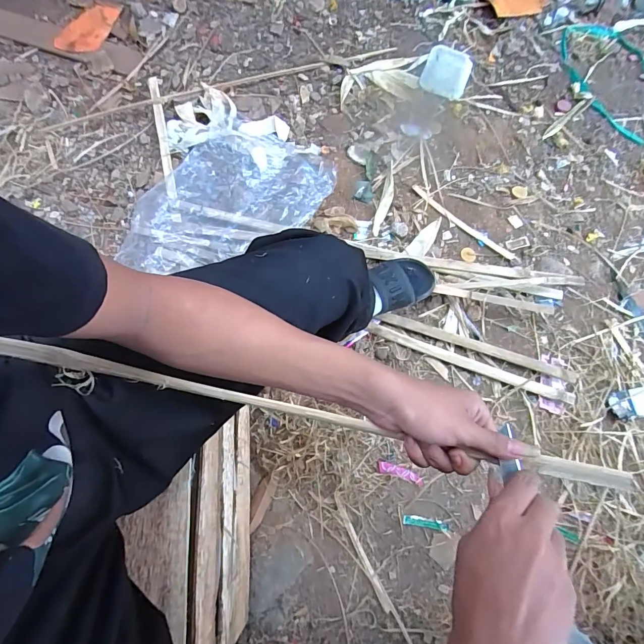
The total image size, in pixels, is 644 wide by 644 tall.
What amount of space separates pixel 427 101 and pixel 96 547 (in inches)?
45.82

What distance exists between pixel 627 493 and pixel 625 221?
0.63 meters

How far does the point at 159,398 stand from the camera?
39.7 cm

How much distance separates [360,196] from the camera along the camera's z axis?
0.95m

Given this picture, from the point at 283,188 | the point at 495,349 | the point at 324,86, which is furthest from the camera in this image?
the point at 324,86

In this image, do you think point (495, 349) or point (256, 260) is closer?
point (256, 260)

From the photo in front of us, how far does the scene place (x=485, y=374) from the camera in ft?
2.71

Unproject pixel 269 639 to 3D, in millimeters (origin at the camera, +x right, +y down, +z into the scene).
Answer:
(-95, 574, 688)

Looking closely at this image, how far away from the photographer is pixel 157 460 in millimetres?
412

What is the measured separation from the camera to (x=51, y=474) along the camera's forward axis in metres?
0.30

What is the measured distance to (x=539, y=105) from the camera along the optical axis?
1015 mm

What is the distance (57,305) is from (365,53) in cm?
116.1

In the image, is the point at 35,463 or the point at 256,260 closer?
the point at 35,463

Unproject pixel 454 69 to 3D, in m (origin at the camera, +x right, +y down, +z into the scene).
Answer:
(0.361, -0.686, 1.032)

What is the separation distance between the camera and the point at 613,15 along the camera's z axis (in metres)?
1.08

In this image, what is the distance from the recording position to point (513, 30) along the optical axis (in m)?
1.07

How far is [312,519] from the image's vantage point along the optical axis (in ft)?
2.48

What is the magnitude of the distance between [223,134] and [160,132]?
18.2 centimetres

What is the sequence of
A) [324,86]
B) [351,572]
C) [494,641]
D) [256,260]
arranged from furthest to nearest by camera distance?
[324,86]
[351,572]
[256,260]
[494,641]

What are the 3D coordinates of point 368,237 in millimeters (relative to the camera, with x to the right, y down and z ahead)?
(114, -206, 926)

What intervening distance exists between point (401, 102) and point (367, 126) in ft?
0.41

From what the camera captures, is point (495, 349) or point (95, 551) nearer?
point (95, 551)

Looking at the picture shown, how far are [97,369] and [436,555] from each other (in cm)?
70.1
